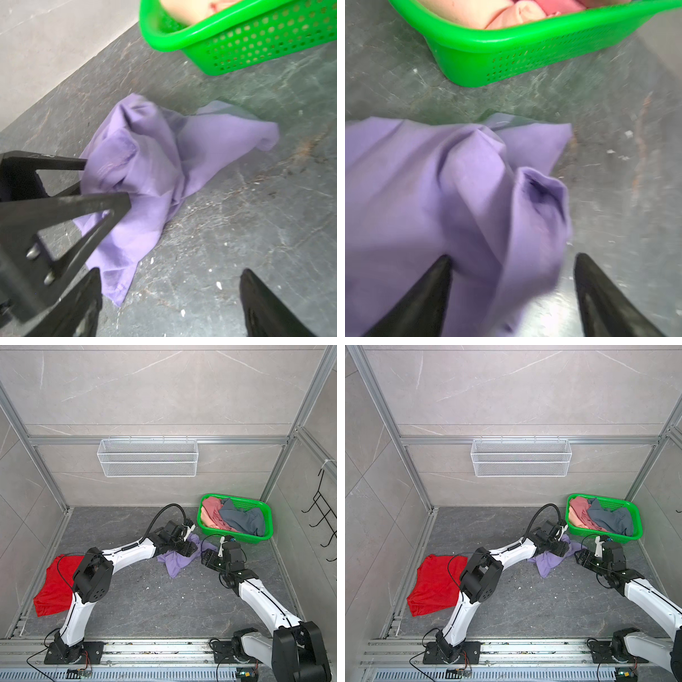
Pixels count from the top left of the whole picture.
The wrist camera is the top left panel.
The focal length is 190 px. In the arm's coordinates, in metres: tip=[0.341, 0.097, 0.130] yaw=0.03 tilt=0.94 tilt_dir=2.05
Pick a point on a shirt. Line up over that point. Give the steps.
Shirt: at (161, 163)
Going straight down, the gripper lands at: (229, 258)
Gap right in the image ≈ -0.030 m
Gap up in the image ≈ 0.074 m
Image right, in the arm's axes = (cos(yaw), sin(yaw)) = (cos(0.03), sin(0.03)) = (1.000, 0.030)
Image up, in the arm's axes = (-sin(yaw), cos(yaw)) = (-0.030, 1.000)
Move = gap right × image right + gap up × image up = -0.030 × (1.000, 0.030) + 0.074 × (-0.030, 1.000) = (-0.032, 0.073) m
Target = tip + move = (0.341, 0.097) + (-0.032, 0.073) = (0.309, 0.170) m
Distance to move = √((-0.032)² + 0.073²) = 0.080 m
Lined up before moving (within 0.02 m)? 0.080 ≥ 0.02, so no
